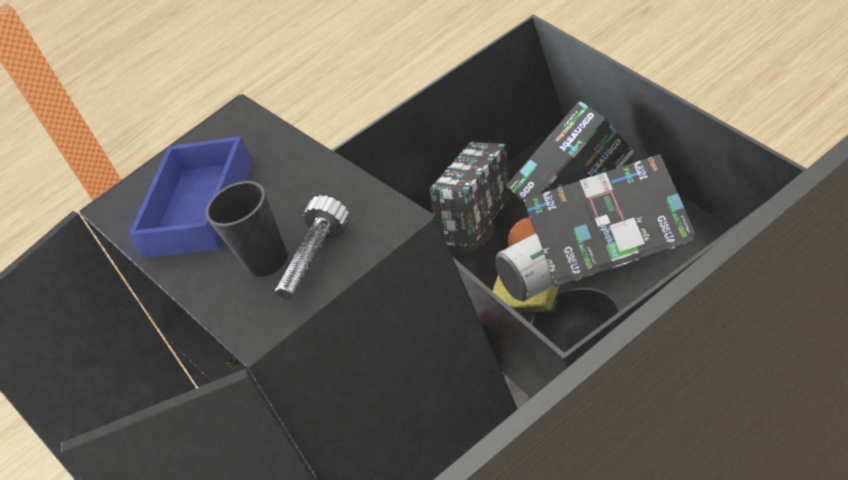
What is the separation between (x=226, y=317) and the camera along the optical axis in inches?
55.98

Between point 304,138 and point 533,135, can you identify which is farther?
point 533,135

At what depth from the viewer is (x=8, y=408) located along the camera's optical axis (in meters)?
3.477

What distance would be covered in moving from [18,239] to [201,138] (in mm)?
2524

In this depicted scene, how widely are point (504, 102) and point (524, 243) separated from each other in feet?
1.360

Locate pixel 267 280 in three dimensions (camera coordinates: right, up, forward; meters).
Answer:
(-0.171, -0.044, 1.444)

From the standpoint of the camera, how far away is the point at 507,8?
4.070 meters

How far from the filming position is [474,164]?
6.528 feet

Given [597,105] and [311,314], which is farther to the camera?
[597,105]

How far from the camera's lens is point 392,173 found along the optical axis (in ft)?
6.790

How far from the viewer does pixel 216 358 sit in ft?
5.655

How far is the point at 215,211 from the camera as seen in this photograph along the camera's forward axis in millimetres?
1427

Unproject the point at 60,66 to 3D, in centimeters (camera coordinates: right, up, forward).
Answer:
(-129.4, 61.7, 470.2)

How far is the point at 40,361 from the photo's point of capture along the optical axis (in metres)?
1.678

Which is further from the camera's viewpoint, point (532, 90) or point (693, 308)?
point (532, 90)

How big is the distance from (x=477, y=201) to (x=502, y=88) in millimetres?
246

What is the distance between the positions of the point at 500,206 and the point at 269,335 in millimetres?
740

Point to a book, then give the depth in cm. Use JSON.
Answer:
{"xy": [609, 220], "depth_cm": 175.8}

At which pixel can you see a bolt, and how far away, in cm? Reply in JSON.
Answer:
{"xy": [321, 227], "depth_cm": 143.0}
